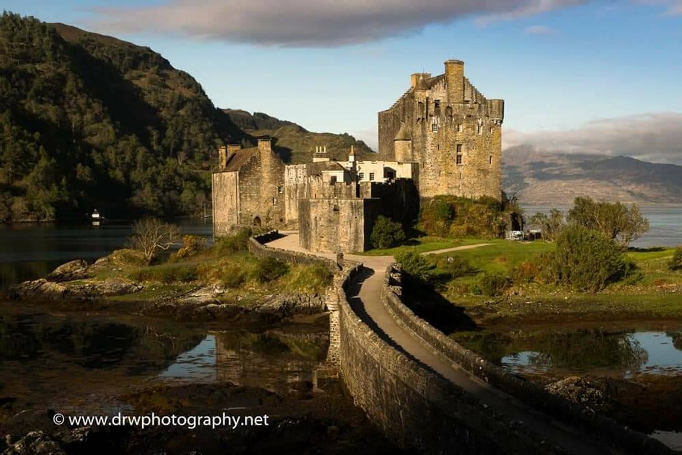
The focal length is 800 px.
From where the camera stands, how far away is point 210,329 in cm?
3884

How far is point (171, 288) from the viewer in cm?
4791

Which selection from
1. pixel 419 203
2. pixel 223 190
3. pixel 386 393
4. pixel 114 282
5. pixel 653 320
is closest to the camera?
pixel 386 393

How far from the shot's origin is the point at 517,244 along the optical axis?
5319 centimetres

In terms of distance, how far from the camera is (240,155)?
7144 cm

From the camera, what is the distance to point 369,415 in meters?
22.7

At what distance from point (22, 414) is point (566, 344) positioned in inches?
873

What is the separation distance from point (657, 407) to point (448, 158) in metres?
37.0

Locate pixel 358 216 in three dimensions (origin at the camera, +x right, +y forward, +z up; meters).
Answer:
(1.08, 48.62, 0.67)

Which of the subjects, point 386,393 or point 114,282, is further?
point 114,282

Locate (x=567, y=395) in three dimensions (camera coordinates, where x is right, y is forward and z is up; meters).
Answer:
(6.75, 23.73, -5.00)

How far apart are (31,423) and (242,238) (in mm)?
36358

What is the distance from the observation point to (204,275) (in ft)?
163

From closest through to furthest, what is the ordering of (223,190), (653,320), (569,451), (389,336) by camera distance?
(569,451)
(389,336)
(653,320)
(223,190)

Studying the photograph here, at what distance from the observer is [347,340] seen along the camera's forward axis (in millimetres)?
26578

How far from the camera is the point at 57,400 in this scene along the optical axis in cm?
2570

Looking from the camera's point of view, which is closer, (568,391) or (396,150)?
(568,391)

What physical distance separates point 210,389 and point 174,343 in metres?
9.50

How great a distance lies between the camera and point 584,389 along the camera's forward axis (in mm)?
24469

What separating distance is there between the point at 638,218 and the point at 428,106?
59.7 ft

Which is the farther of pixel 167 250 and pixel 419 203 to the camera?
pixel 167 250

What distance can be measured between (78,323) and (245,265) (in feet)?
38.3

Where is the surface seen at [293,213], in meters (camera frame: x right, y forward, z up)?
(-3.97, 66.88, 1.15)
